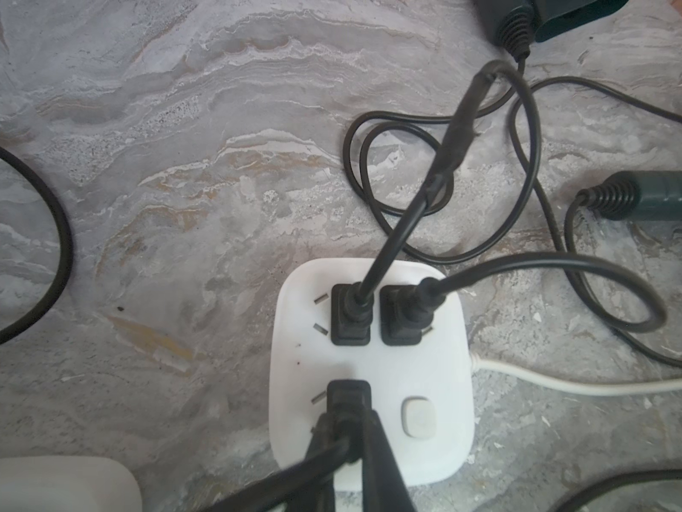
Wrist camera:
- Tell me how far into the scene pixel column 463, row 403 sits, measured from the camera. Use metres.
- 0.135 m
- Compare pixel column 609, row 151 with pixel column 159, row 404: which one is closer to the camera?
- pixel column 159, row 404
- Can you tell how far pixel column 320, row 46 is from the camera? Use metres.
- 0.220 m
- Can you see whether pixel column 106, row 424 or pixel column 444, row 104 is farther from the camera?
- pixel column 444, row 104
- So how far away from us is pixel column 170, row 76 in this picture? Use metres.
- 0.195 m
